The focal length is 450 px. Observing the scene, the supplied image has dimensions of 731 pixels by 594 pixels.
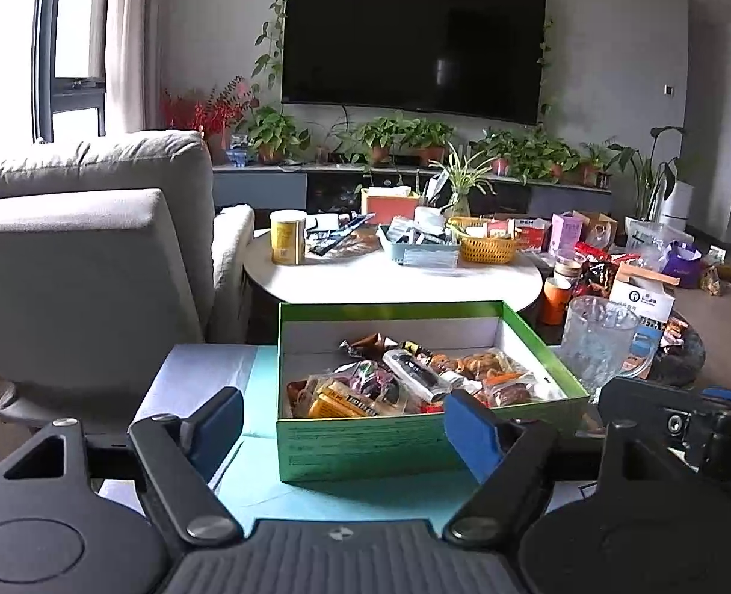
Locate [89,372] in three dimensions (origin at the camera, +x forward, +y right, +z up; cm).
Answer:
(76.5, -54.1, -15.2)

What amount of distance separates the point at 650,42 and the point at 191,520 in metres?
3.781

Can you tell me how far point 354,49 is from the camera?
2.322m

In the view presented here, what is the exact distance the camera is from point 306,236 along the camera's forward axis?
46.39 inches

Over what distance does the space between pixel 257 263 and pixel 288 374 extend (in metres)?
0.628

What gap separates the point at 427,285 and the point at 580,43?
2.584 meters

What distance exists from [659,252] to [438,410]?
2.567 metres

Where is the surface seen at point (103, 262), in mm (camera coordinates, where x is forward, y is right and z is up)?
(543, -356, 46)

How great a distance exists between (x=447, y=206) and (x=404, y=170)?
1.123 m

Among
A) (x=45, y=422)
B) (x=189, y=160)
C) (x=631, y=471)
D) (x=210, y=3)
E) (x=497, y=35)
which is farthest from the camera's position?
(x=497, y=35)

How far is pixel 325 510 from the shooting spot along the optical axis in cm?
32.8

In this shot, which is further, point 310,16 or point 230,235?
point 310,16

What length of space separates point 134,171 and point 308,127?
2092mm

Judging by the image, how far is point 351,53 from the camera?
233.5cm

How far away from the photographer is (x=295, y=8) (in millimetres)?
2164

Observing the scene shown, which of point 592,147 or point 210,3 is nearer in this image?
point 210,3

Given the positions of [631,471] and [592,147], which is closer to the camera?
[631,471]

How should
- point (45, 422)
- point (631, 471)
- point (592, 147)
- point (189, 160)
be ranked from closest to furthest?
1. point (631, 471)
2. point (189, 160)
3. point (45, 422)
4. point (592, 147)

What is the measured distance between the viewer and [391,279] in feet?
3.315

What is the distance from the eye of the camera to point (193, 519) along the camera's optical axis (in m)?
0.061

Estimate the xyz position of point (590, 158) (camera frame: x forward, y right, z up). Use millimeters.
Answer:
(2642, 1506, 909)

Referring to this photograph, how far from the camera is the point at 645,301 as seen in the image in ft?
2.616

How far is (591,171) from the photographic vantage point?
2.659m
